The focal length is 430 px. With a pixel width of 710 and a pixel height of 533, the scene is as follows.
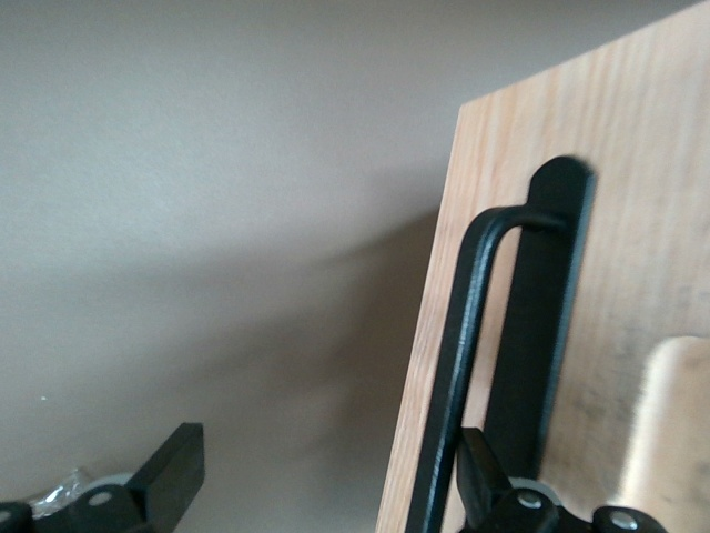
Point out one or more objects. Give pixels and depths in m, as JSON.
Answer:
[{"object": "handle bar", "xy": [456, 378], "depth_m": 0.135}]

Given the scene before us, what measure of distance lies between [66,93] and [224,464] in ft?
1.03

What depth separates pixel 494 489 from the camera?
110mm

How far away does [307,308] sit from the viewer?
15.10 inches

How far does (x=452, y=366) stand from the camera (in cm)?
13.6

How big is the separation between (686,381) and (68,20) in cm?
40.0

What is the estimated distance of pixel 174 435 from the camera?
0.14 meters

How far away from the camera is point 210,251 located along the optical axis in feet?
1.15

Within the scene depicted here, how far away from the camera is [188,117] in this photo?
332 millimetres

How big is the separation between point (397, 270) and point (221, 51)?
0.775ft

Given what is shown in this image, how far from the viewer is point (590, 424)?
0.14 m

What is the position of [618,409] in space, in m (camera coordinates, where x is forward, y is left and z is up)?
(0.130, -0.079, -0.042)

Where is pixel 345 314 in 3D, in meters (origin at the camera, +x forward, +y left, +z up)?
(0.397, 0.012, -0.039)

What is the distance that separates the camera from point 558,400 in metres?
0.15

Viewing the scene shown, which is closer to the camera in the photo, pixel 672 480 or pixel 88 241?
pixel 672 480

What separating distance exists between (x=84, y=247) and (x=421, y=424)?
0.27 meters

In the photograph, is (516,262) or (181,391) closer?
(516,262)

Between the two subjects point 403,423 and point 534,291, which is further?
point 403,423
